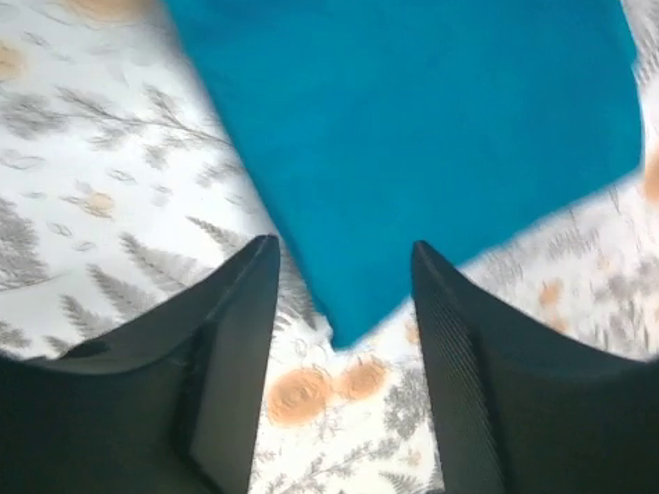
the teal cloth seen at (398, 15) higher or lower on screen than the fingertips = higher
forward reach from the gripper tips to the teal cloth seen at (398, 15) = 12.0 cm
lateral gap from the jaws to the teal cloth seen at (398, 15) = right by 2.3 cm
